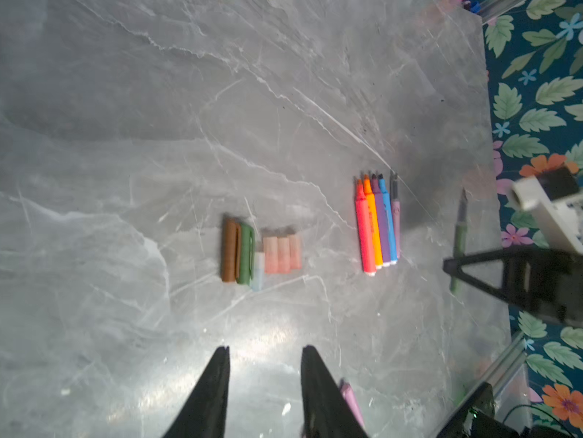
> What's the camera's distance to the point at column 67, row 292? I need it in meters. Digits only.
0.170
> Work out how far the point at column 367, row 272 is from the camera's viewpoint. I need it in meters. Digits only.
0.348
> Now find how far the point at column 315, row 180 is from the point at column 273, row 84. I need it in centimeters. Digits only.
11.5
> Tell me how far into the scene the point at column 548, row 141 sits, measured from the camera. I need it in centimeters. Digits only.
59.5
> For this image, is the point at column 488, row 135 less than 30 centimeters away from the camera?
No.
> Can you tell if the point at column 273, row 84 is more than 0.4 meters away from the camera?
No.
